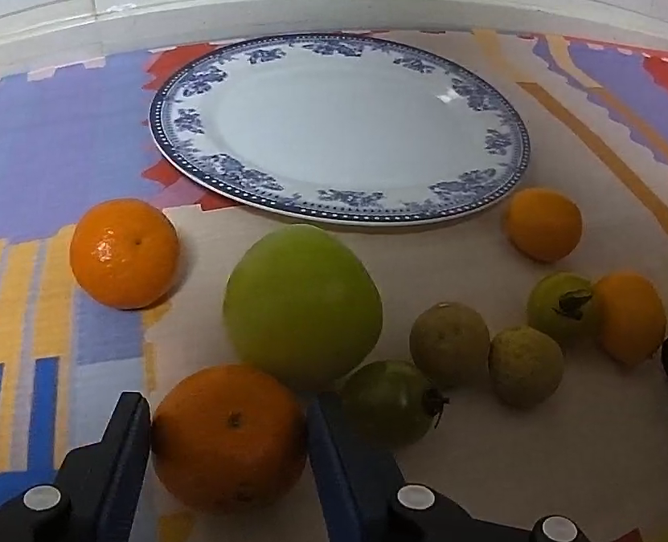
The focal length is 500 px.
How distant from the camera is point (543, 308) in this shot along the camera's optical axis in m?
0.165

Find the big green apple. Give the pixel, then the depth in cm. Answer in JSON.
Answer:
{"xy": [302, 305], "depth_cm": 12.7}

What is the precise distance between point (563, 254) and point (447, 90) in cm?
15.3

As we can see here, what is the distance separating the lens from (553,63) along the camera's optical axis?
0.391 m

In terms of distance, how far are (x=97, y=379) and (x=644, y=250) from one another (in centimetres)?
26.1

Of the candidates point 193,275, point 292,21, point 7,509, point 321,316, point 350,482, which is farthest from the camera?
point 292,21

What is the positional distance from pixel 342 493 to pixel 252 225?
14.2cm

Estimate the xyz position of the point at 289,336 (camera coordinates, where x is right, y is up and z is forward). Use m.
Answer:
(-0.011, -0.017, 0.127)

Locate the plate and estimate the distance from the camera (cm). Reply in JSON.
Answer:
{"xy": [337, 129], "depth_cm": 26.4}

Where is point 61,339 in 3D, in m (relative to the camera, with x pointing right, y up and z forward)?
(-0.098, -0.025, 0.158)

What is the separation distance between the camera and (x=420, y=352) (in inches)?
6.06

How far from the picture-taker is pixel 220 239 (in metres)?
0.200

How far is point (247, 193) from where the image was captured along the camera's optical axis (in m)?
0.204

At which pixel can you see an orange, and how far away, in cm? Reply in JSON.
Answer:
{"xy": [124, 255], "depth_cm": 15.1}

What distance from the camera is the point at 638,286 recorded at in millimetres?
166

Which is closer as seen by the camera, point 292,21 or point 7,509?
point 7,509

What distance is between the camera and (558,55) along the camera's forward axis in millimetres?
399

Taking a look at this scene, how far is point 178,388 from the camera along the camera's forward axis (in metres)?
0.116

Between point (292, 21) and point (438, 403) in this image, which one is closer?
point (438, 403)

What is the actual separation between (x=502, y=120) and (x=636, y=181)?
10.0 cm
